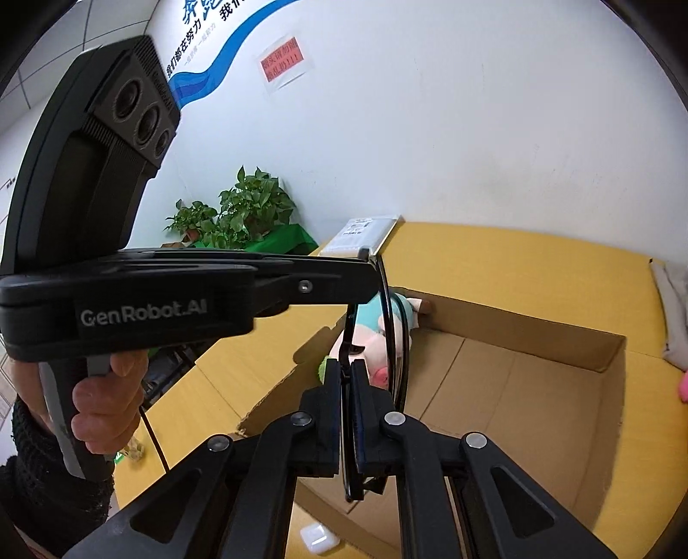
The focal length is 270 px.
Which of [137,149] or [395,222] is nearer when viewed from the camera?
[137,149]

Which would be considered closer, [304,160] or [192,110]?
[304,160]

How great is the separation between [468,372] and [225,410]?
0.436 meters

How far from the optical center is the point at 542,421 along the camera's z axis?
244 millimetres

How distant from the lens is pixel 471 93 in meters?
0.476

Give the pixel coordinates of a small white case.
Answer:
(316, 538)

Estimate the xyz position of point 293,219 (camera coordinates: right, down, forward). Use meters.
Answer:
(-0.244, -0.388, 1.298)

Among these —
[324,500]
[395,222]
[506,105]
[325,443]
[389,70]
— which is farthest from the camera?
[395,222]

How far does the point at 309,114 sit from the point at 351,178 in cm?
30.7

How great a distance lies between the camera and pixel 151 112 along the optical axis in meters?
0.069

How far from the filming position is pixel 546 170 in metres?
0.477

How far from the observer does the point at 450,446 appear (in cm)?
6.7

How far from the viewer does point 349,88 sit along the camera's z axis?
26.30 inches

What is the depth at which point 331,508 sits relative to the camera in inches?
10.00

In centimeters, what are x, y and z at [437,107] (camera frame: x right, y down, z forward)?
(26.7, -52.4, 56.6)

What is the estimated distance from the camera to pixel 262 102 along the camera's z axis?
2.942ft

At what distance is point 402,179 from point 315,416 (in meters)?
0.859

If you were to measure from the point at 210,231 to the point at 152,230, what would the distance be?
43.96 inches

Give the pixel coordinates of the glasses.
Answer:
(394,344)
